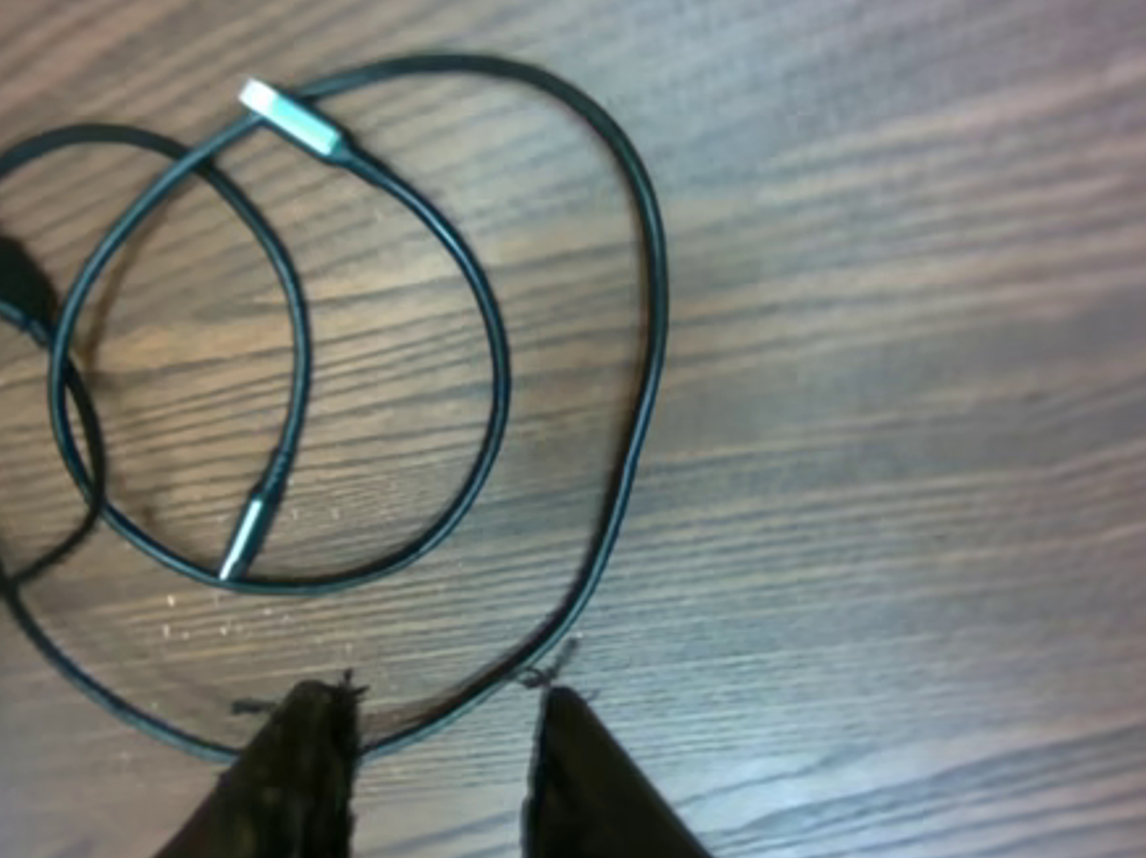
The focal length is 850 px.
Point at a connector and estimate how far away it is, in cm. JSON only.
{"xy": [295, 119], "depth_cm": 23.0}
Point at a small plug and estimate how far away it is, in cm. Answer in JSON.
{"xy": [9, 279], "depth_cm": 25.6}
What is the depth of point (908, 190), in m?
0.21
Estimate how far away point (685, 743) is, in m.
0.25
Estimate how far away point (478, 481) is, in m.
0.24
